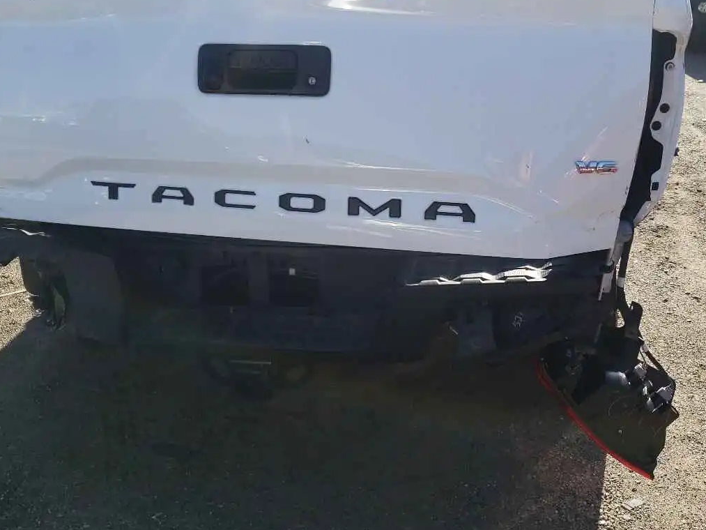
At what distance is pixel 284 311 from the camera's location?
2533mm

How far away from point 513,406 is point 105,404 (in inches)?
63.2

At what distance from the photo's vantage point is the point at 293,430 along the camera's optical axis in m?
3.09

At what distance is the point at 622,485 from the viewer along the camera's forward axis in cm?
280

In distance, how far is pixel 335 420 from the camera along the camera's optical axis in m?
3.14

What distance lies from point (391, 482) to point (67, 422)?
1.27 meters

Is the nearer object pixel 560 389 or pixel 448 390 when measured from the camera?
pixel 560 389

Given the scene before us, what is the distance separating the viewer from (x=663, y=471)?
2.86 meters

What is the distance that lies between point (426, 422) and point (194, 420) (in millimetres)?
886

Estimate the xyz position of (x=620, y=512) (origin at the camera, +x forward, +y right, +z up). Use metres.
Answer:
(2.69, 0.87, -0.80)

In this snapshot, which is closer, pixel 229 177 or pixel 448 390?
pixel 229 177

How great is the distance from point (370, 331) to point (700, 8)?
24.9 ft

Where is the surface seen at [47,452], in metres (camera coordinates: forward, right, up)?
(2.99, -1.10, -0.67)

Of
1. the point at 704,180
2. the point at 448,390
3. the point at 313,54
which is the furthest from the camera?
the point at 704,180

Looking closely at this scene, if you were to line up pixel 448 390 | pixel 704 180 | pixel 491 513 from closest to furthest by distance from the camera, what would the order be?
pixel 491 513, pixel 448 390, pixel 704 180

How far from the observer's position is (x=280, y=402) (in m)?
3.25

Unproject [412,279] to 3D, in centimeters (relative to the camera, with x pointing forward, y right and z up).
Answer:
(234, 17, -4)

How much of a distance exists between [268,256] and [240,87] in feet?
1.70

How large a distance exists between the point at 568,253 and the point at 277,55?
3.30 ft

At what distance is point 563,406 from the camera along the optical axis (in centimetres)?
252

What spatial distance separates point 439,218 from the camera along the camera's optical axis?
230 cm

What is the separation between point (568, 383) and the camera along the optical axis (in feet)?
8.38

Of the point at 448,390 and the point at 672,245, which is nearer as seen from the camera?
the point at 448,390
